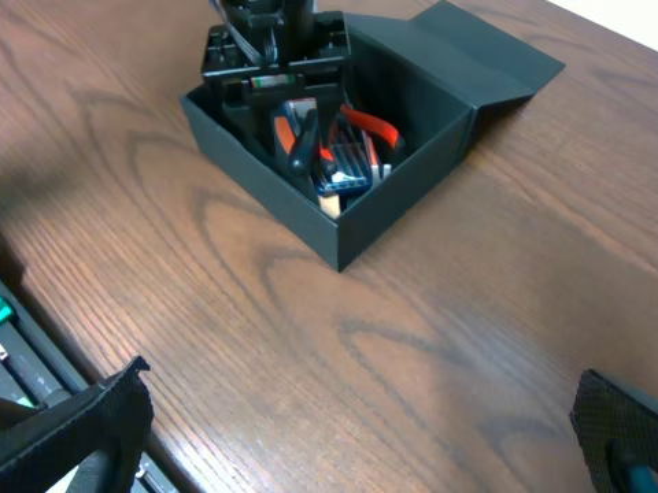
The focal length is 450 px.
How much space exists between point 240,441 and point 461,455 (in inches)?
6.40

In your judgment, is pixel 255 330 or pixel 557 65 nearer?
pixel 255 330

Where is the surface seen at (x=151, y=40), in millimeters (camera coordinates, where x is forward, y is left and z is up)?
(566, 221, 258)

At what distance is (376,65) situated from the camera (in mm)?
450

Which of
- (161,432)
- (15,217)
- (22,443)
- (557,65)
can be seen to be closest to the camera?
(22,443)

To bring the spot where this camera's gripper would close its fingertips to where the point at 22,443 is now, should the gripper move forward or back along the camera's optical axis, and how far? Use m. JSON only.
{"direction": "back", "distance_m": 0.028}

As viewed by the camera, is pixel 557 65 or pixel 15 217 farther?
pixel 557 65

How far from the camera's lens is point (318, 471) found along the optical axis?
12.55 inches

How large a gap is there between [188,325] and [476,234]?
27.2cm

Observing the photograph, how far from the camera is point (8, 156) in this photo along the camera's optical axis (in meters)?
0.470

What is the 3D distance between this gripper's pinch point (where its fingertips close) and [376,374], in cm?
26.9

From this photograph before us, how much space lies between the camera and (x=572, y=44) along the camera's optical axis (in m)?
0.569

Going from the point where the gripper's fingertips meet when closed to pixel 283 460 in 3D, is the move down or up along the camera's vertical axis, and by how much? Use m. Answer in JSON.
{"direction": "down", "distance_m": 0.120}

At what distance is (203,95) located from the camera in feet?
1.357

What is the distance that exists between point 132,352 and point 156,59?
14.35 inches

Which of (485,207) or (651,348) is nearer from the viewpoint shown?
(651,348)

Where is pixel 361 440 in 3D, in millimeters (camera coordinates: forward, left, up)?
(329, -24, -144)

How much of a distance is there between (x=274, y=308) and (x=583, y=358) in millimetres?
262

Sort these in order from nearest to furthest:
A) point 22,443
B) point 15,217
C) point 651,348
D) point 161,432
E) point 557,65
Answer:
point 22,443, point 161,432, point 651,348, point 15,217, point 557,65

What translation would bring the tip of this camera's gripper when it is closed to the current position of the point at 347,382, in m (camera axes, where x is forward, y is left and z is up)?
(0.255, -0.009, -0.073)

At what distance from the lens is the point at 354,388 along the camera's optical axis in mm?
348

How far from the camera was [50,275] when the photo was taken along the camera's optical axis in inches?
15.81

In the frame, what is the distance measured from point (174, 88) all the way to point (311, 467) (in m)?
0.429

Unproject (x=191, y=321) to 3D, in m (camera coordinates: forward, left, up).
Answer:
(0.378, 0.114, -0.062)

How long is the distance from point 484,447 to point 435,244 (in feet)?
0.582

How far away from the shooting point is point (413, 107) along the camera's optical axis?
0.448 m

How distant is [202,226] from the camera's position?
425 millimetres
